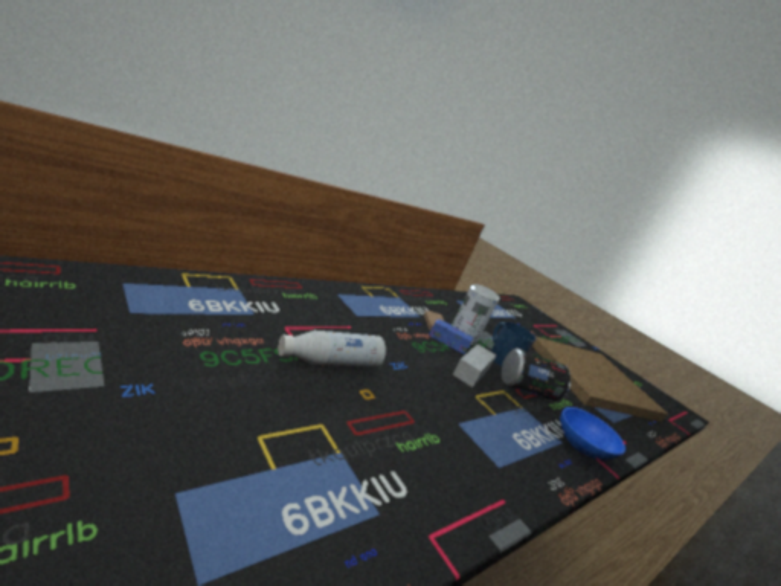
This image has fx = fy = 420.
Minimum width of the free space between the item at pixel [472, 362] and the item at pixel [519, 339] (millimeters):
50
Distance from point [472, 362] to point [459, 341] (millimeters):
108
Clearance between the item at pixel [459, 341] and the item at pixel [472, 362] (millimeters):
16
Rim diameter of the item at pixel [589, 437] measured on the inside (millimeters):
100
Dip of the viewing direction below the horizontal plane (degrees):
20
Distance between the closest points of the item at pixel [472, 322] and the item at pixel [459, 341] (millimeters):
16
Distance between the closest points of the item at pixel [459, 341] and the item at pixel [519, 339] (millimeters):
54
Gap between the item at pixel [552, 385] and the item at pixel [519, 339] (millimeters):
23
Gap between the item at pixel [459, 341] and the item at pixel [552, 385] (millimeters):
74
